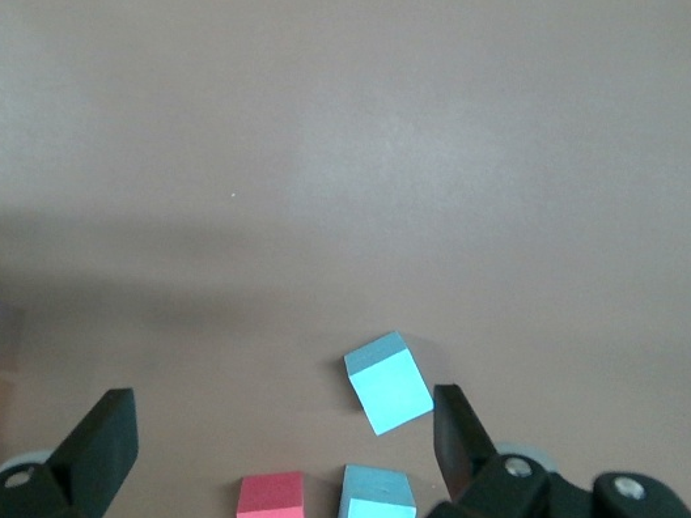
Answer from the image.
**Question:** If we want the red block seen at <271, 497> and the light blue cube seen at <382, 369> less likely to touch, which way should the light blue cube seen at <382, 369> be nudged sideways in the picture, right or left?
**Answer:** right

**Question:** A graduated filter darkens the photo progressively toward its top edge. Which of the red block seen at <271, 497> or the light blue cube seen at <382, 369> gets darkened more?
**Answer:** the light blue cube

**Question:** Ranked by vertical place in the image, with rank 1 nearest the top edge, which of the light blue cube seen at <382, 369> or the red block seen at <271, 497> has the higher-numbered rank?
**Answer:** the red block

